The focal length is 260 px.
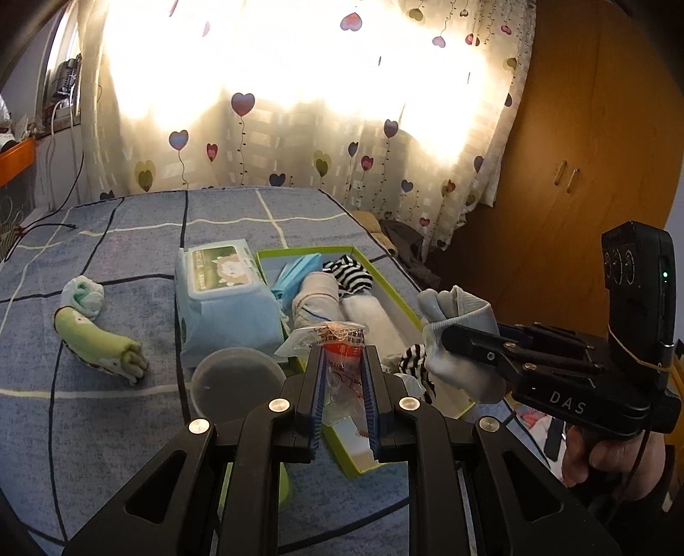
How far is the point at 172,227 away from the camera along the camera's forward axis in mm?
377

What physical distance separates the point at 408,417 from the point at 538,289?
969 mm

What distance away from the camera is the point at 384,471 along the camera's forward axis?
185mm

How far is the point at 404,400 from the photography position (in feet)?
0.260

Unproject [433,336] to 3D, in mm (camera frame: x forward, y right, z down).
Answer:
(174, 65, 35)

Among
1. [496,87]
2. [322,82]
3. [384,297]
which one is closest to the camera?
[384,297]

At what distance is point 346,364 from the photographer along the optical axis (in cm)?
12.6

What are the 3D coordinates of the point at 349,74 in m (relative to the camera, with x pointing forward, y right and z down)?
(0.539, 0.025, -0.576)

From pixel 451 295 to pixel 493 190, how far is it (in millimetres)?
913

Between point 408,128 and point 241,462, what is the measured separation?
939 millimetres

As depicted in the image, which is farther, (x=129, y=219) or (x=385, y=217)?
(x=385, y=217)

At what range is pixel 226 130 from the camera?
0.532 meters

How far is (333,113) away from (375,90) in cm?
17.0

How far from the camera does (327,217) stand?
52.9cm

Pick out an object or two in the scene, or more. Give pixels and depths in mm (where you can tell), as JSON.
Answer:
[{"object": "beige roll", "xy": [316, 294], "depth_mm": 270}, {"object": "striped sock", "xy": [347, 273], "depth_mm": 340}, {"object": "blue pack", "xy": [295, 269], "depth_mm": 311}, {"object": "white roll", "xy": [372, 315], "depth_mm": 301}, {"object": "wipes pack", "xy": [222, 294], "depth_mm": 204}, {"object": "white-green sock ball", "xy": [84, 294]}]

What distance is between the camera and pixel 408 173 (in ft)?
2.840

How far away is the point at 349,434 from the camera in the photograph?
0.207m

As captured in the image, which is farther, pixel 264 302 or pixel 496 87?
pixel 496 87
